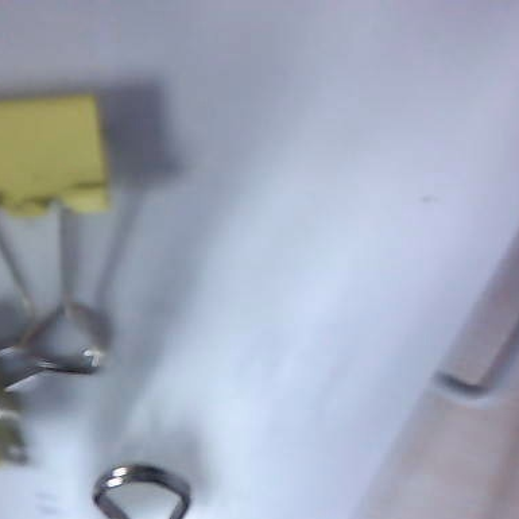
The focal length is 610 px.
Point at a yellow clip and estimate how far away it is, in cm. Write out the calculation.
Position in the image: (22, 155)
Edges: (8, 102), (17, 215)
Apparent size = √((17 - 8)² + (215 - 102)²) = 113 px
Actual size ≈ 1.7 cm
Distance from the camera = focal length · actual size / apparent size = 610 · 1.7 / 113 = 9.2 cm
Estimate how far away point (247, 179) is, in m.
0.11
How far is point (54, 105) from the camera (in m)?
0.10
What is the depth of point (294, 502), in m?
0.13
